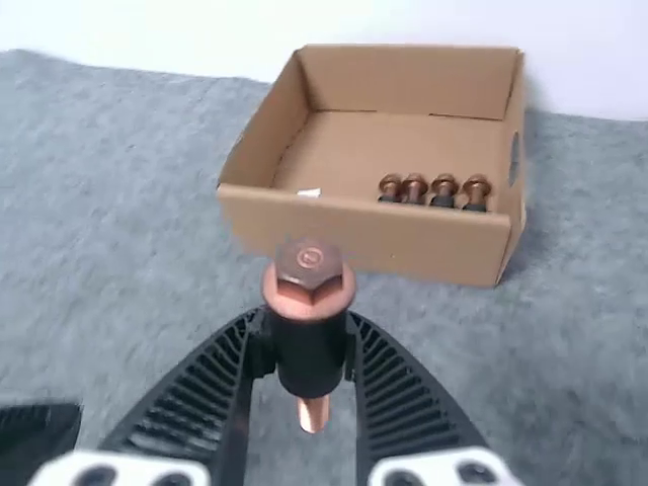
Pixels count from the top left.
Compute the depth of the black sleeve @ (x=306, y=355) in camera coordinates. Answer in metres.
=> Looks like 0.117 m.
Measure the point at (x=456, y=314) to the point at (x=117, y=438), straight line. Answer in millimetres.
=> approx 246 mm
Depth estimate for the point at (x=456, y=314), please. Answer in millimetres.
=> The depth is 296 mm.
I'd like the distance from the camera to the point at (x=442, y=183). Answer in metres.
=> It's roughly 0.348 m from the lens.
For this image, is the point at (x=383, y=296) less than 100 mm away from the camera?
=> No
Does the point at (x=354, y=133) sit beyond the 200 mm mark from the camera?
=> Yes
